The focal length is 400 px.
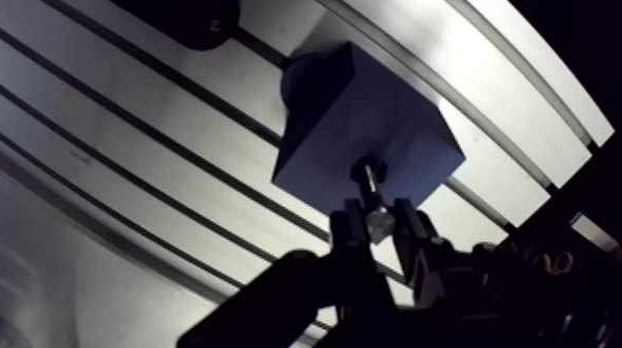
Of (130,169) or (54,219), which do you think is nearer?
(130,169)

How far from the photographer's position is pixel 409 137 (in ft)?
0.639

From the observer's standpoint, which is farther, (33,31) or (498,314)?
(33,31)

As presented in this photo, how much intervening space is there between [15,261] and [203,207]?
27.2 cm

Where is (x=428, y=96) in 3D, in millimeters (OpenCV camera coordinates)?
(77, -51, 253)

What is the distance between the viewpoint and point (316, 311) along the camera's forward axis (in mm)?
136

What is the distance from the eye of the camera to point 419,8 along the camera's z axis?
0.733ft

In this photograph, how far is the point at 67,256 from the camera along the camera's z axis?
1.152 ft

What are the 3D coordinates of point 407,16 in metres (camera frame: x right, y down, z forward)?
(0.059, -0.096, 0.226)

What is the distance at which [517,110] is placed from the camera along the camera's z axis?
0.830ft

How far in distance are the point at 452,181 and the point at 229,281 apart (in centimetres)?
22.0

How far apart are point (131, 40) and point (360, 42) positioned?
0.504ft

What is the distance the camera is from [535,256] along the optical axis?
147.5 cm

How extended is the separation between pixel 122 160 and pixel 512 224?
32.4cm

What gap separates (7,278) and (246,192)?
0.359 metres

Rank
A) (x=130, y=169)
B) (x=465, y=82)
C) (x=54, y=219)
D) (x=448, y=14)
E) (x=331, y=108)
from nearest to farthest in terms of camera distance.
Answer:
1. (x=331, y=108)
2. (x=448, y=14)
3. (x=465, y=82)
4. (x=130, y=169)
5. (x=54, y=219)

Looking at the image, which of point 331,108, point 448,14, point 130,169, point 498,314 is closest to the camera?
point 498,314

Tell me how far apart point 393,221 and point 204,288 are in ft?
0.846

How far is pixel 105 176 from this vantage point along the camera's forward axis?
1.005 feet

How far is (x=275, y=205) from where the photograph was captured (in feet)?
1.034

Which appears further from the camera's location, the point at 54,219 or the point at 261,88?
the point at 54,219

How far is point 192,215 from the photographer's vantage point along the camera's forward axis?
0.325 m

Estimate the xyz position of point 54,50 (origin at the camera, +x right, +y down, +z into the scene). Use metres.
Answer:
(-0.193, -0.094, 0.248)
